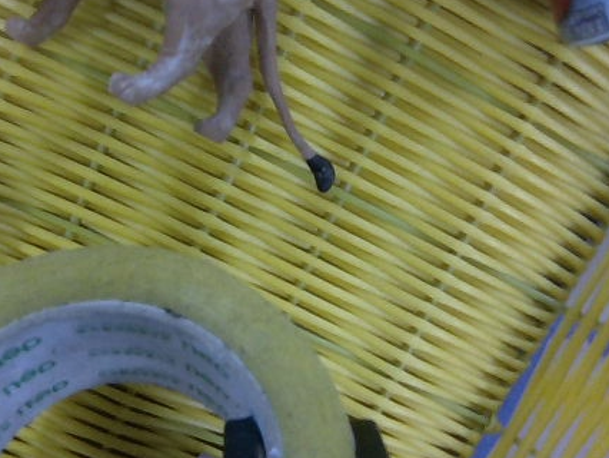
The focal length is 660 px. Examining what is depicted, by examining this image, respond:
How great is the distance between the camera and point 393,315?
21.2 cm

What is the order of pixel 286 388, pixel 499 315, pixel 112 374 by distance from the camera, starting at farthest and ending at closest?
pixel 499 315 → pixel 112 374 → pixel 286 388

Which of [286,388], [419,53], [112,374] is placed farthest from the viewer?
[419,53]

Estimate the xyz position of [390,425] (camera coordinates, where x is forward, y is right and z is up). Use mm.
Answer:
(218, 28, -64)

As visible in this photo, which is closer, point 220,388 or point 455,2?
point 220,388

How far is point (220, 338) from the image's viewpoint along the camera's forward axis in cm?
13.9

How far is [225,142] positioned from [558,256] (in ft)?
0.36

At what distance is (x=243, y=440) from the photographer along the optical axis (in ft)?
0.47

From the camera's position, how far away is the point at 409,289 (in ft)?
0.69

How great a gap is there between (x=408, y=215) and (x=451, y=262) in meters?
0.02

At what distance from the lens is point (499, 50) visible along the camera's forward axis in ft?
0.64

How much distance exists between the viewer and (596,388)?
199 mm

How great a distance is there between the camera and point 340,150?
0.20m

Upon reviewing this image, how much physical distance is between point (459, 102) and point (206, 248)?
86 mm

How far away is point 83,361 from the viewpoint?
6.36 inches

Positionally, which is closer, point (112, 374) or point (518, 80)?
point (112, 374)

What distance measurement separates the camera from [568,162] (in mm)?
205

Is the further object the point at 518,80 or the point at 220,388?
the point at 518,80

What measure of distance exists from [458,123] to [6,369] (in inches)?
5.48

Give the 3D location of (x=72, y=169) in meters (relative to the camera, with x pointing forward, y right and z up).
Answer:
(0.189, -0.068, 0.017)

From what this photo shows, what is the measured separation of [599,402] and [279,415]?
0.360ft

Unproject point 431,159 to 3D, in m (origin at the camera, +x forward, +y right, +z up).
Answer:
(0.202, 0.038, 0.021)

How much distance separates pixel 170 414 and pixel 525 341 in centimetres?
11.5
